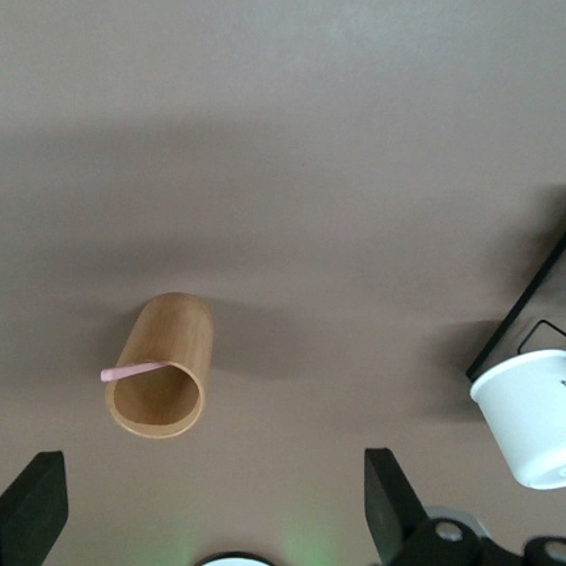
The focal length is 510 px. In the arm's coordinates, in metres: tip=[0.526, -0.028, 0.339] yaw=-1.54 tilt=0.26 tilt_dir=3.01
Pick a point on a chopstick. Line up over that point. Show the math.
Chopstick: pixel (132, 371)
Going straight down, the gripper lands at: (250, 203)
Gap right in the image ≈ -0.090 m
Gap up in the image ≈ -0.105 m
Image right, in the arm's axes = (cos(yaw), sin(yaw)) = (cos(-1.54), sin(-1.54)) = (0.031, -1.000)
Image up, in the arm's axes = (-sin(yaw), cos(yaw)) = (1.000, 0.031)
Move = gap right × image right + gap up × image up = -0.090 × (0.031, -1.000) + (-0.105) × (1.000, 0.031) = (-0.108, 0.087) m
New position = tip + move = (0.526, -0.028) + (-0.108, 0.087) = (0.418, 0.059) m
Distance to move = √((-0.108)² + 0.087²) = 0.139 m
Lined up already (within 0.02 m)? 0.139 ≥ 0.02, so no
